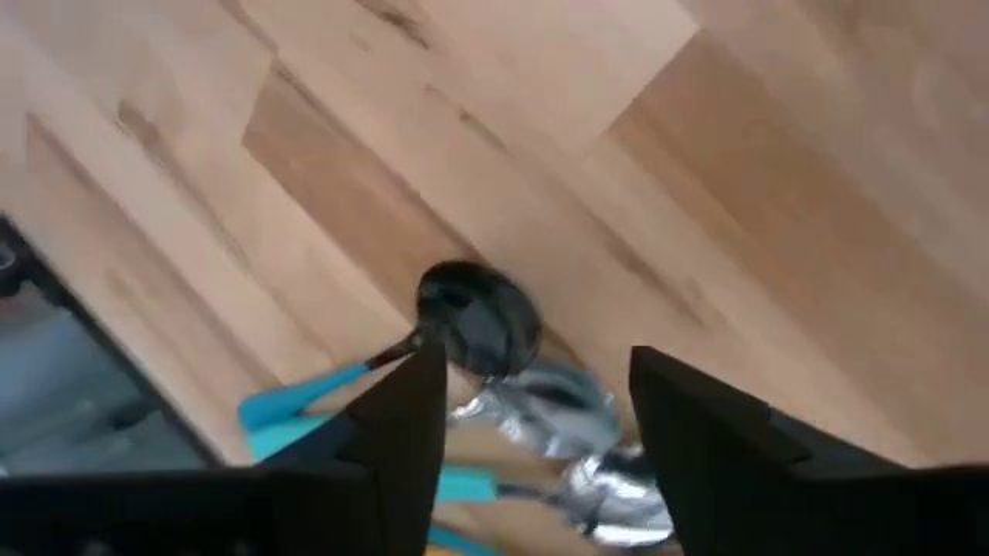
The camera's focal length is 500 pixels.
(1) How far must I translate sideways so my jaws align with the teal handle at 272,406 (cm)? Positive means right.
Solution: -12.2
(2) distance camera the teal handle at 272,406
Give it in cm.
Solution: 23.8
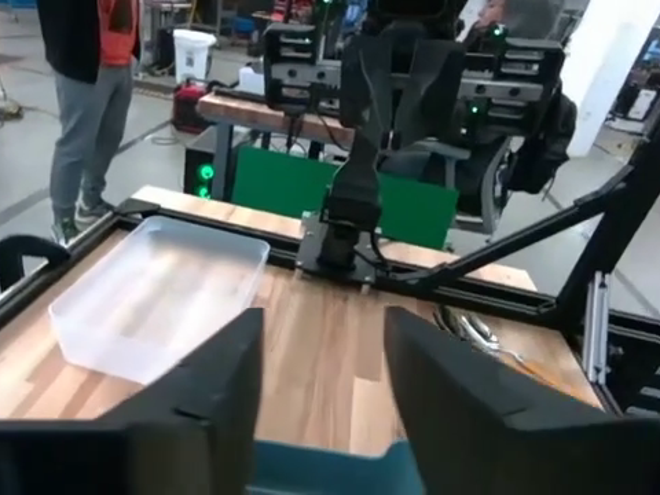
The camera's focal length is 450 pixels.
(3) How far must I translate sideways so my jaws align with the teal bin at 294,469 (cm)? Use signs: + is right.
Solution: -0.4
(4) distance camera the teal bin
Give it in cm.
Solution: 38.7
